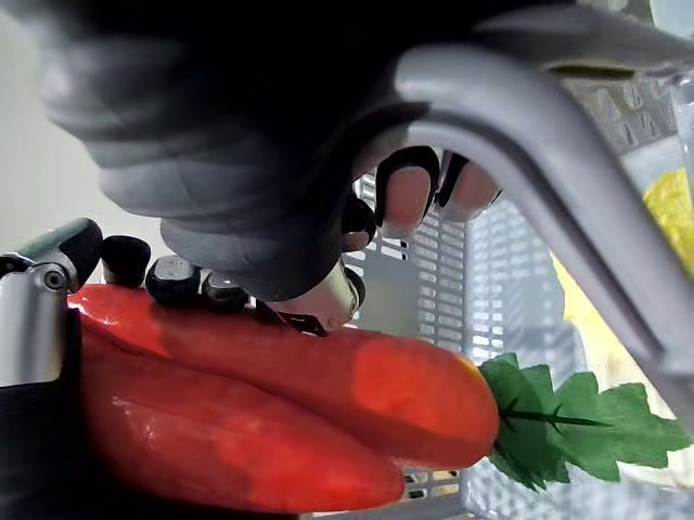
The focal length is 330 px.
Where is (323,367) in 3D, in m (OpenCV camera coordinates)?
(-0.006, 0.042, 0.144)

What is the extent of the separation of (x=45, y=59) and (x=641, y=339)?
0.105 metres

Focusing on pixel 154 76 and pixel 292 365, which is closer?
pixel 154 76

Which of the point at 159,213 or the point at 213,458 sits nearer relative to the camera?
the point at 159,213

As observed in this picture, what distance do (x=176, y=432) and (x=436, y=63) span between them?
13.5cm

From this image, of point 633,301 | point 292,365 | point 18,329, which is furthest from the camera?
point 292,365

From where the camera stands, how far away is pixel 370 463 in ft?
0.421

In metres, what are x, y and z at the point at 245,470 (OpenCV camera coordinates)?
(-0.034, 0.073, 0.119)

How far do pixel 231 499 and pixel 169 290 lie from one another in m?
0.085

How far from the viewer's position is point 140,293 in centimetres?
14.9

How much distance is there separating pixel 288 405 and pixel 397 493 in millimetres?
54

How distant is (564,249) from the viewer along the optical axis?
6.3 cm

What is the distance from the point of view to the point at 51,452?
10.1 centimetres

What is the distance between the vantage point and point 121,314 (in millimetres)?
140

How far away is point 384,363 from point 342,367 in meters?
0.021

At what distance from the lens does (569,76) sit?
0.068 meters

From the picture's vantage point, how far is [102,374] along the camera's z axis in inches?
4.95

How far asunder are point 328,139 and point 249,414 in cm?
11.0

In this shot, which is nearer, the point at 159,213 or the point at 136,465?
the point at 159,213

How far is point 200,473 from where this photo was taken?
11.7 centimetres

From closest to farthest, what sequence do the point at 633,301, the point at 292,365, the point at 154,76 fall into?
the point at 154,76 → the point at 633,301 → the point at 292,365

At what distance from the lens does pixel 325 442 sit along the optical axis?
0.128 meters

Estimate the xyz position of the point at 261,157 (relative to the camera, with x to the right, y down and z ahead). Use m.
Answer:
(-0.012, -0.018, 0.050)
